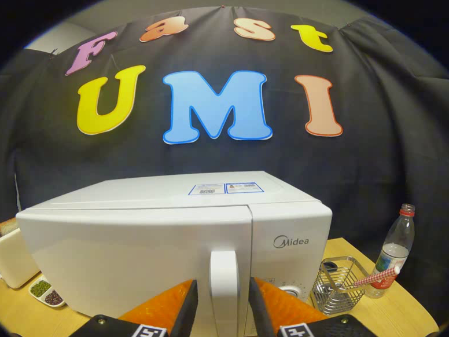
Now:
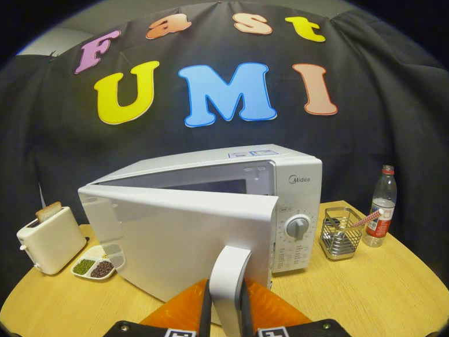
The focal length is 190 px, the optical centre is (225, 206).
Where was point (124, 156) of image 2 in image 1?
[96, 171]
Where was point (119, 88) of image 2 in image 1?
[101, 94]
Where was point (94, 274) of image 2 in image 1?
[48, 299]
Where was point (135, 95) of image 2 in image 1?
[114, 102]
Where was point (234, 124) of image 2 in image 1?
[221, 143]
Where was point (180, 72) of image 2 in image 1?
[165, 79]
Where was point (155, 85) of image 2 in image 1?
[137, 93]
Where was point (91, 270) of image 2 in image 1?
[46, 294]
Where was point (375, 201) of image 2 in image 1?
[385, 248]
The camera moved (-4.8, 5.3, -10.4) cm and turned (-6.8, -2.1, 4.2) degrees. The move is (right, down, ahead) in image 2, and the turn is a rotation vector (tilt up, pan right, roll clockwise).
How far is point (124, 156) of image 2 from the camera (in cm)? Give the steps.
Same point in image 1: (96, 171)
Lens distortion: too large to triangulate
Depth by eye ≈ 65.0 cm
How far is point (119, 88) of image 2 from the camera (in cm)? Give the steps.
Same point in image 1: (101, 94)
Lens distortion: too large to triangulate
Depth by eye ≈ 53.4 cm
